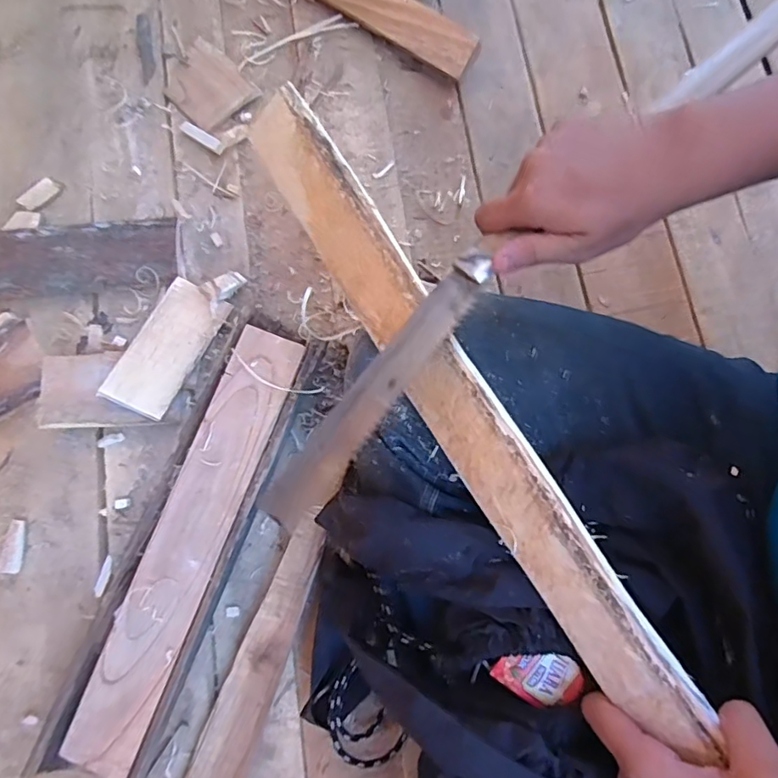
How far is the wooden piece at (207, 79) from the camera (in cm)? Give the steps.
Opposite edges: (189, 47), (247, 105)
Real size: about 9.6 cm
Size in pixels = sqrt((247 - 189)^2 + (105 - 47)^2) = 82 px
Focal length: about 530 px
Distance = focal length * real size / size in pixels = 530 * 9.6 / 82 = 62.0 cm
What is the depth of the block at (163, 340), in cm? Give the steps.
Opposite edges: (214, 284), (130, 411)
Real size: about 15.1 cm
Size in pixels = sqrt((214 - 130)^2 + (411 - 284)^2) = 152 px
Distance = focal length * real size / size in pixels = 530 * 15.1 / 152 = 52.7 cm
